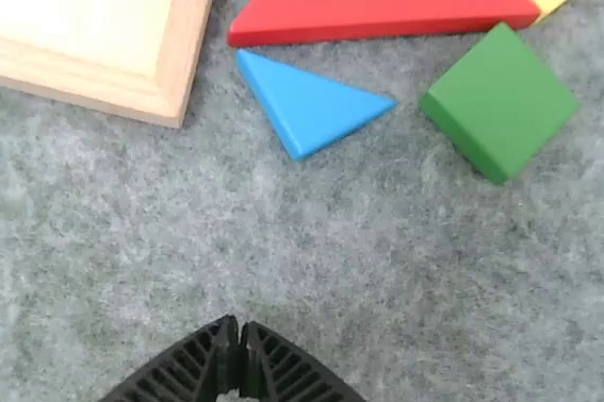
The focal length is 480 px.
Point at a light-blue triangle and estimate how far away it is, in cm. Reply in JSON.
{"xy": [307, 101], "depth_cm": 13.7}
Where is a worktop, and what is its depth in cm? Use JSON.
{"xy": [82, 233], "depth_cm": 13.4}
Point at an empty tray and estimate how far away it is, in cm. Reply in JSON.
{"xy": [61, 78], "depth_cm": 12.7}
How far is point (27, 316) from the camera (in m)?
0.131
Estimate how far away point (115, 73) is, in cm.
13.1
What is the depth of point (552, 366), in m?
0.150
